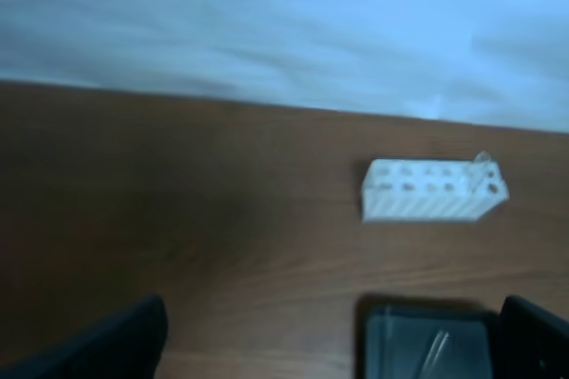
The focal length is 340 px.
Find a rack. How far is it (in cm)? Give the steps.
Location: (432, 190)
Edges: (362, 193), (506, 184)
Size in the image = sqrt((506 - 362)**2 + (193 - 184)**2) = 144 px
Actual size ~ 19.7 cm
Distance = focal length * actual size / size in the image = 340 * 19.7 / 144 = 46.5 cm
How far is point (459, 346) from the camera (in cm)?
44.0
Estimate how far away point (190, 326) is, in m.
0.420
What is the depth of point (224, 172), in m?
0.521
